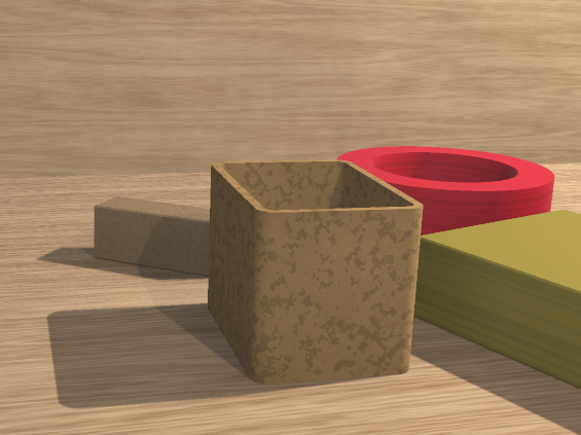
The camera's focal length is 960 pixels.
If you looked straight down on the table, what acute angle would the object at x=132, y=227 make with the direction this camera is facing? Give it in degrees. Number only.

71

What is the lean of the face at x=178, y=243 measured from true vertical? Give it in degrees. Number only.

0

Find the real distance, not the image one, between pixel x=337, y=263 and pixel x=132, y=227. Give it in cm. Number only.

15.9

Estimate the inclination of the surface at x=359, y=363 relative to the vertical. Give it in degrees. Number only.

0

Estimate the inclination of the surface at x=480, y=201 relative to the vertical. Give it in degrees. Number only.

0

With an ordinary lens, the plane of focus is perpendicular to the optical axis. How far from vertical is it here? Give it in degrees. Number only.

15

